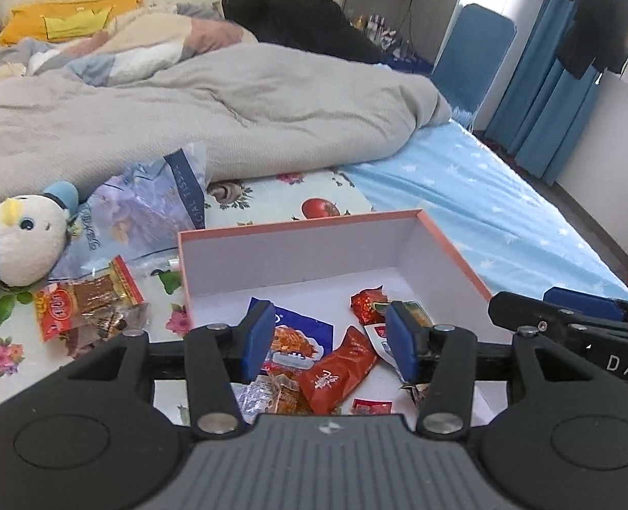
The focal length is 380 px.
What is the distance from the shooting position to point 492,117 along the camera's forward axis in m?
2.384

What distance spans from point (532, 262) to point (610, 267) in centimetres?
170.0

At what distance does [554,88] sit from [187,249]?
7.843 ft

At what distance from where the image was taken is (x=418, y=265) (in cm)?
55.6

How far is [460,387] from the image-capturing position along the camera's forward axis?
7.3 centimetres

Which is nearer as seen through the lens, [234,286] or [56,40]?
[234,286]

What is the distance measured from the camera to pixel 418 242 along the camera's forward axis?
0.545 meters

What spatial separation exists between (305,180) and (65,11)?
55.11 inches

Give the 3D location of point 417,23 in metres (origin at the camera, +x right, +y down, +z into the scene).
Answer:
(0.582, -1.317, 1.842)

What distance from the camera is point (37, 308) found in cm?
38.5

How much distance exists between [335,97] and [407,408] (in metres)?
0.685

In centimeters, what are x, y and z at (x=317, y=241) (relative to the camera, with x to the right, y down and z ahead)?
(0.4, -1.7, 49.9)

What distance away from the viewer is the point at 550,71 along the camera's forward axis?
1859 mm

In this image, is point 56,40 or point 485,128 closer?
point 56,40

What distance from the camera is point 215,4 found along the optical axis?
4.442 feet

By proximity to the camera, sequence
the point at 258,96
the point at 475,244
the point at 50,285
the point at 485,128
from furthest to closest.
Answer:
the point at 485,128 → the point at 258,96 → the point at 475,244 → the point at 50,285

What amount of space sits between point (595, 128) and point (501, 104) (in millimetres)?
706

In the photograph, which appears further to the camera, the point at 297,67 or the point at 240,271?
the point at 297,67

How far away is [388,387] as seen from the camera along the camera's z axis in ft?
1.465

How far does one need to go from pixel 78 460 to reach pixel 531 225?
919 mm

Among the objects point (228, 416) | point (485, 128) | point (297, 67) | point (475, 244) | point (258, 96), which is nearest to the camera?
point (228, 416)

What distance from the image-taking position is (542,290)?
0.623 meters

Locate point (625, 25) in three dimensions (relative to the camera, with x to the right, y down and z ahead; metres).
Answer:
(1.196, -0.852, 0.891)
